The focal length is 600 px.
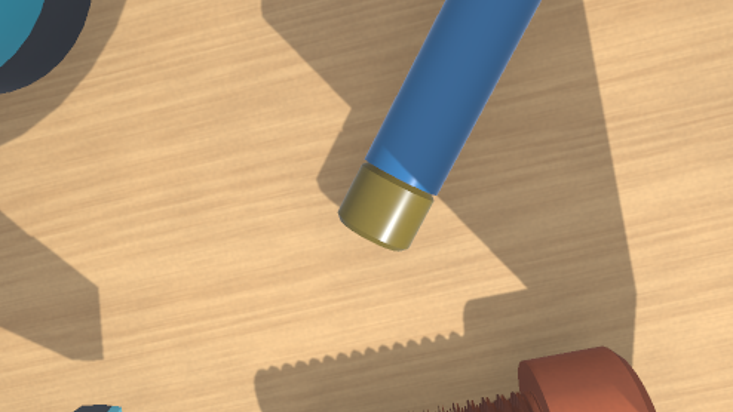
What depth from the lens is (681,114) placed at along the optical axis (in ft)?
0.348

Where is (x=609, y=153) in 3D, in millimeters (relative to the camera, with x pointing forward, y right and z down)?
(107, 42, -9)

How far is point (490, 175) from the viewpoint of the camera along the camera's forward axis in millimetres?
107

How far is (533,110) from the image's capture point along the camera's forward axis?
105 mm

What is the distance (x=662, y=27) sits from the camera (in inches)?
4.08

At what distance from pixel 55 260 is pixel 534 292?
0.088 m

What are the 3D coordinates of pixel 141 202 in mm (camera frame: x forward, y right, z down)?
(106, -41, -1)

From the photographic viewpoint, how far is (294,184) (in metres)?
0.106

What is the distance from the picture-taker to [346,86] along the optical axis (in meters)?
0.104

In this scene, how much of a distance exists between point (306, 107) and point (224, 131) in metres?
0.015

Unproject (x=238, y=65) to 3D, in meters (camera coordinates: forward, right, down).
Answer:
(0.103, -0.023, -0.025)

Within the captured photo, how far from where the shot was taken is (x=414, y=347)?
0.366 feet

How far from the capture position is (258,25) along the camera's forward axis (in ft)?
0.333

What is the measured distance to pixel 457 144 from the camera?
3.72 inches

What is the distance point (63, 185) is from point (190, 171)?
0.078 feet
